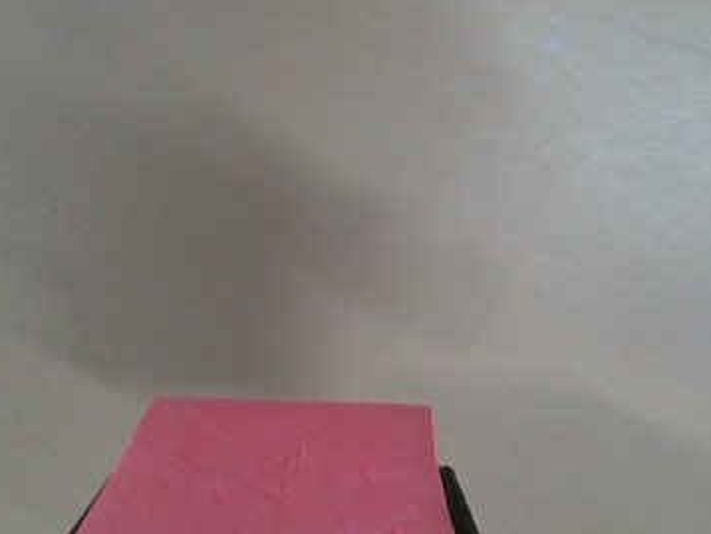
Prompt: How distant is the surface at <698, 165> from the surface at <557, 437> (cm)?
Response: Around 9.9 cm.

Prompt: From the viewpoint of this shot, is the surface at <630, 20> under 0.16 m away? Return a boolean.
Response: False

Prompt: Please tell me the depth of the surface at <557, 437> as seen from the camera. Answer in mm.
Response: Around 262 mm.

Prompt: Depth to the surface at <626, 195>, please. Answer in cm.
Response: Around 23.5 cm.

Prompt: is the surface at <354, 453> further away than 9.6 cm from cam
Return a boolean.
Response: True

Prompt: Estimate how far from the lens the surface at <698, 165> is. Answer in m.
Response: Around 0.231 m.

